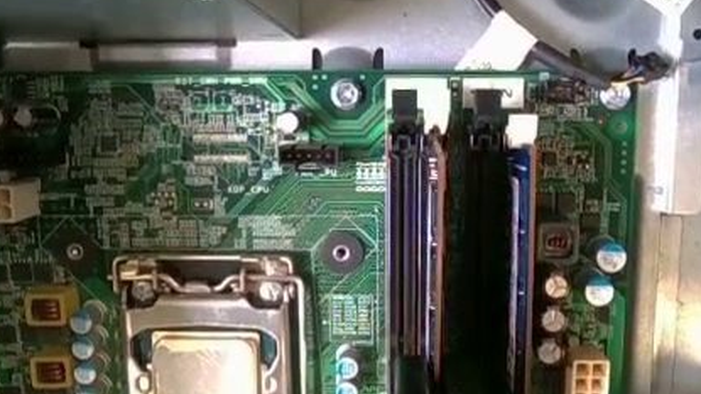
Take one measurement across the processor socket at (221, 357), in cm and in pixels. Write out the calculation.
Real size ≈ 5.0 cm
Endpoints: (125, 368), (304, 349)
Size in pixels = √((304 - 125)² + (368 - 349)²) = 180 px
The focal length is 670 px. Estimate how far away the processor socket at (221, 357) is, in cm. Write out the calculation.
Distance from the camera = focal length · real size / size in pixels = 670 · 5.0 / 180 = 18.6 cm
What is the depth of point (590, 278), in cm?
17.9
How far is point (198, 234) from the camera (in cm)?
18.6
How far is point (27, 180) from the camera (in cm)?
18.2
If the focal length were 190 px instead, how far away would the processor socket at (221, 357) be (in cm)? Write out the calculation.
Distance from the camera = focal length · real size / size in pixels = 190 · 5.0 / 180 = 5.3 cm
